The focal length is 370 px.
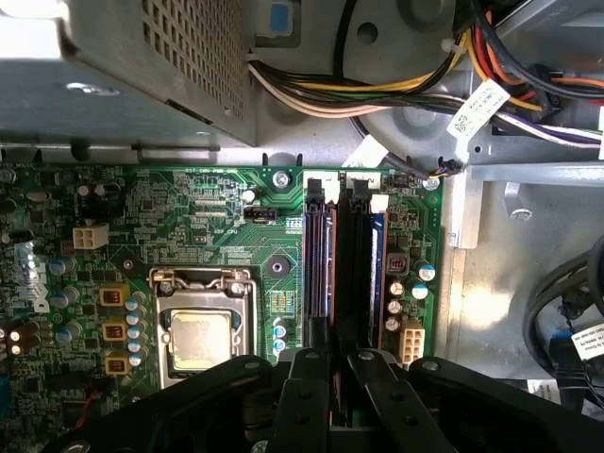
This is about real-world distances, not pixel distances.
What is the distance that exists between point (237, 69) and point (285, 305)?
0.112 meters

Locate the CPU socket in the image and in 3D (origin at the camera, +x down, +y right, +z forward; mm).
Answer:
(200,334), at (52, -52, 188)

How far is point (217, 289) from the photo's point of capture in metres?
0.186

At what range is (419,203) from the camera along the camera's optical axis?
18.3 centimetres

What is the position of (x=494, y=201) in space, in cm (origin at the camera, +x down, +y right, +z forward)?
(-1.6, 10.3, 19.8)

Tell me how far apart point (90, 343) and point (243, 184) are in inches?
4.59

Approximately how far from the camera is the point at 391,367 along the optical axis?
0.115 metres

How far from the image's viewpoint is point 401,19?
17.8cm

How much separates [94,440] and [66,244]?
13.8 centimetres

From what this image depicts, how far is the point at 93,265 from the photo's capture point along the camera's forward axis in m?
0.188

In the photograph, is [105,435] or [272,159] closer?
[105,435]

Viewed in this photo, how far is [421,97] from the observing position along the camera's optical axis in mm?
173

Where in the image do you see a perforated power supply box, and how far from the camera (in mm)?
(142, 57), 53 mm

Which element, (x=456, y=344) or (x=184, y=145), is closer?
(x=184, y=145)

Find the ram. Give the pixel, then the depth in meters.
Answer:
(326, 265), 0.173 meters

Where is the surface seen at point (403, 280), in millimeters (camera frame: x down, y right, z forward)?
(25, 49, 183)

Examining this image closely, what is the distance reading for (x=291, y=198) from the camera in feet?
0.596

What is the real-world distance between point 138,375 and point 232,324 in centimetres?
6.0

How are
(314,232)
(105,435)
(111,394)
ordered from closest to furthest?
(105,435) < (314,232) < (111,394)

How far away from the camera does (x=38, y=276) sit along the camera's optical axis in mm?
189
